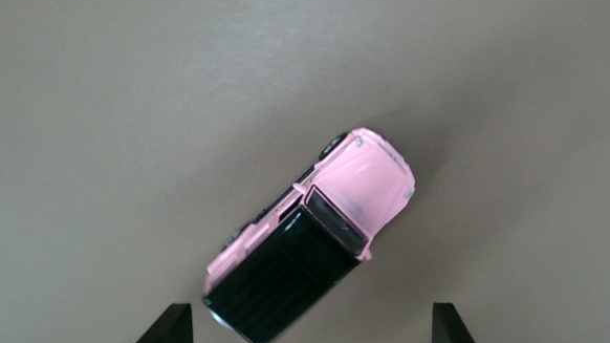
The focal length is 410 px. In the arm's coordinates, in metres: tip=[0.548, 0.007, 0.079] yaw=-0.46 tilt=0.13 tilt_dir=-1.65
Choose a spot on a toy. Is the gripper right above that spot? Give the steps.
Toy: at (285, 259)
Going straight down, the gripper lands at: (314, 263)
Error right in the image ≈ -0.013 m
Error up in the image ≈ 0.002 m
Image right, in the arm's axes = (cos(yaw), sin(yaw)) = (cos(-0.46), sin(-0.46)) = (0.896, -0.444)
Image up, in the arm's axes = (-sin(yaw), cos(yaw)) = (0.444, 0.896)
Move = error right × image right + error up × image up = -0.013 × (0.896, -0.444) + 0.002 × (0.444, 0.896) = (-0.011, 0.008) m
Goal = tip + move = (0.548, 0.007) + (-0.011, 0.008) = (0.537, 0.015) m
Distance to move = √((-0.011)² + 0.008²) = 0.014 m
Lined up (within 0.02 m)? 0.014 < 0.02, so yes
